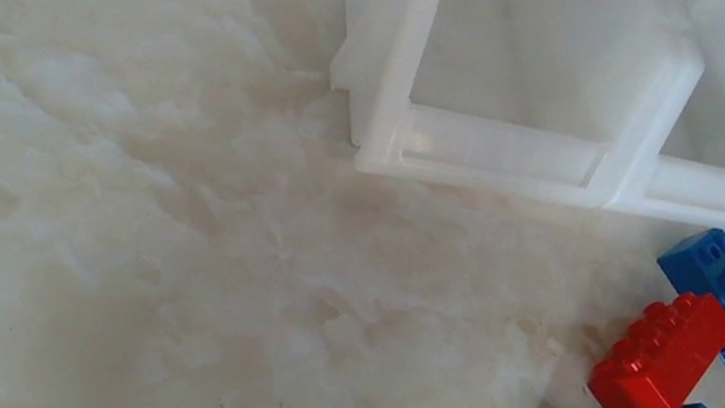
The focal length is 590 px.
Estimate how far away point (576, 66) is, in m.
0.27
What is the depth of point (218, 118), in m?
0.24
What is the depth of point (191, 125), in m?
0.23
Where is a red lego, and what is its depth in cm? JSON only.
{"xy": [651, 371], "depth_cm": 23.4}
